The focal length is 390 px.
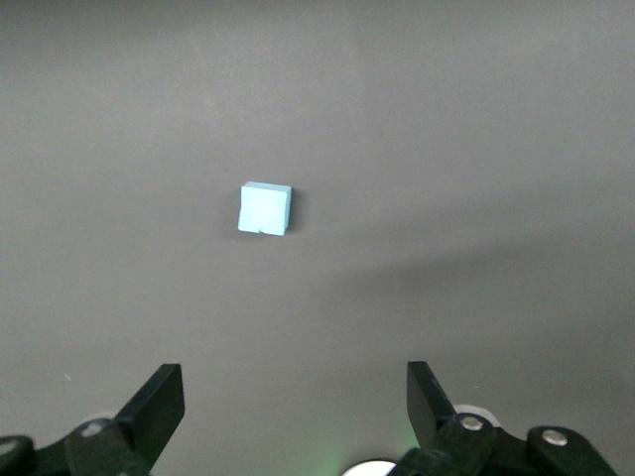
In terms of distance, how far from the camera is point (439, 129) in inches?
21.38

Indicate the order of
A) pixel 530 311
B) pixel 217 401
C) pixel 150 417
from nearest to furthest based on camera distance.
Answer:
1. pixel 150 417
2. pixel 530 311
3. pixel 217 401

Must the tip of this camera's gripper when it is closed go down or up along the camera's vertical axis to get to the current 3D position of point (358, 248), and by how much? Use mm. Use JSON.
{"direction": "up", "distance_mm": 53}

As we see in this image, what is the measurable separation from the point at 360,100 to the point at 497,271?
1.089ft

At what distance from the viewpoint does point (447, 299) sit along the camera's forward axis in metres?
0.607

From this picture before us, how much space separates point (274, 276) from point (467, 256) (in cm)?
30.0

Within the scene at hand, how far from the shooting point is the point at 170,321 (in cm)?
61.8

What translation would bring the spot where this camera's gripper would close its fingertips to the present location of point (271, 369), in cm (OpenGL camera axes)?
(-7.2, -14.9, -47.4)

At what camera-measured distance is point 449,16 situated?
50.8 cm

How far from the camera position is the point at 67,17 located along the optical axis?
1.674 feet

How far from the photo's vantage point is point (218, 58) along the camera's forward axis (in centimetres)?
52.2

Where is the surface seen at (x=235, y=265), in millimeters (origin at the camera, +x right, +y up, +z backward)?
(-131, -36, -594)

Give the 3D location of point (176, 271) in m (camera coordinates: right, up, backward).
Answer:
(-0.225, -0.045, -0.598)

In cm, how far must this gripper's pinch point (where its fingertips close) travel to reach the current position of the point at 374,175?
43.6

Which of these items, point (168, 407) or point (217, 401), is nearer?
point (168, 407)

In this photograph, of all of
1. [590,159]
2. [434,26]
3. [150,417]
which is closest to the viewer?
[150,417]

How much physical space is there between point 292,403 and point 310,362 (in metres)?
0.084

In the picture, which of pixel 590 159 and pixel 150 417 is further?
pixel 590 159

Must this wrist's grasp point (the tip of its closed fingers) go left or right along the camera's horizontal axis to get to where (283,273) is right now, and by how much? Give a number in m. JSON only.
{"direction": "left", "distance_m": 0.047}

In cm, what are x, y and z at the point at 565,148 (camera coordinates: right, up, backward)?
(35.2, 13.5, -54.9)

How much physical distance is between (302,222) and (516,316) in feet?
1.228

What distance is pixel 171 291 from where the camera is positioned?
60.5 centimetres

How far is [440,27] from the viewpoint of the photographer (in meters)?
0.511

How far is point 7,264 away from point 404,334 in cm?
63.6

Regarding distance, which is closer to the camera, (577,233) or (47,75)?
(47,75)

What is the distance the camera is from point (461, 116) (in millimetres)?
539

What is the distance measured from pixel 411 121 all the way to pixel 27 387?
0.760 m
